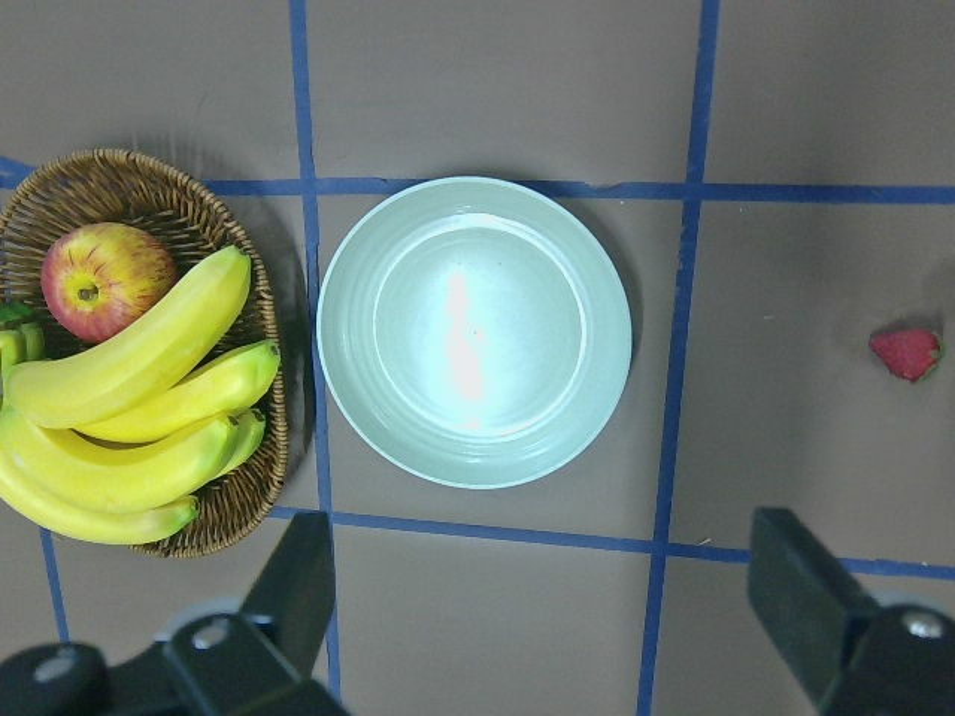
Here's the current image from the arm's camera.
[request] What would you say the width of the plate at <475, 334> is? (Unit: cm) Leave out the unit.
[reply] 19.7
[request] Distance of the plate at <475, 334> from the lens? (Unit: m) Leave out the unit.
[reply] 0.448
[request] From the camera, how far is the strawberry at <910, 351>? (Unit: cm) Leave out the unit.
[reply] 39.0
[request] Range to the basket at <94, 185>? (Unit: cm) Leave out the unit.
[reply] 44.5
